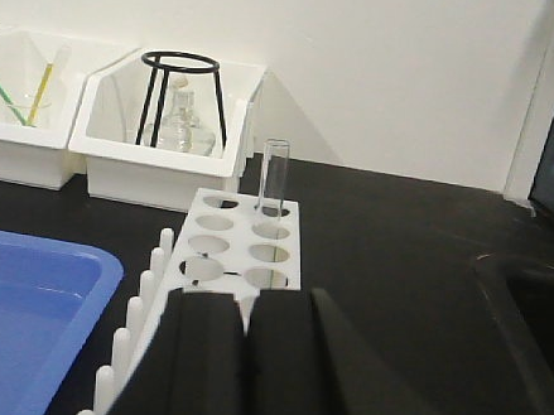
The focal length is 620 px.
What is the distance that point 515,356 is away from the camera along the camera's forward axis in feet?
1.52

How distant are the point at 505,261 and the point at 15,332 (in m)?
0.43

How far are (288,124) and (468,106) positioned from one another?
21.6cm

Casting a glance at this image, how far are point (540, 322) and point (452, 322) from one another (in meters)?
0.14

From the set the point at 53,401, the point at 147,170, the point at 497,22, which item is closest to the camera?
the point at 53,401

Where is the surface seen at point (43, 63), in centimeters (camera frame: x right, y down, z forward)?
(-29.0, -17.9, 75.4)

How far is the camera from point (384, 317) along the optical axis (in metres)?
0.48

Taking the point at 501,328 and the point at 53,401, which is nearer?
the point at 53,401

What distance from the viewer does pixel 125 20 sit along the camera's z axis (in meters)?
0.74

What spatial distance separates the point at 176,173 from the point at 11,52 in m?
0.30

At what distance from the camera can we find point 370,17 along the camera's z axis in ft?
2.37

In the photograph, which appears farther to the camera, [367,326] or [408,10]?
[408,10]

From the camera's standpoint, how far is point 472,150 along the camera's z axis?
0.77 metres

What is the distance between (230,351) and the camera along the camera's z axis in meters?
0.09

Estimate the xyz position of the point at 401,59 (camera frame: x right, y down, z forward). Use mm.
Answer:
(148, -175, 739)

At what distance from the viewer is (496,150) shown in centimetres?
77.0

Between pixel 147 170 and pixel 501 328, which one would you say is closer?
pixel 501 328

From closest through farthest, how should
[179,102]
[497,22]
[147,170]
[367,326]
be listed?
1. [367,326]
2. [147,170]
3. [179,102]
4. [497,22]

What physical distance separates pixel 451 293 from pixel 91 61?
19.61 inches

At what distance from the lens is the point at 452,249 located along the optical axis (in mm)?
613

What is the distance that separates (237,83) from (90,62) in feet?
0.61

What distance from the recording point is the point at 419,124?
30.14 inches

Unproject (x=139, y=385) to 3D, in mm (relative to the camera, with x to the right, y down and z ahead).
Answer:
(-19, 24, 87)
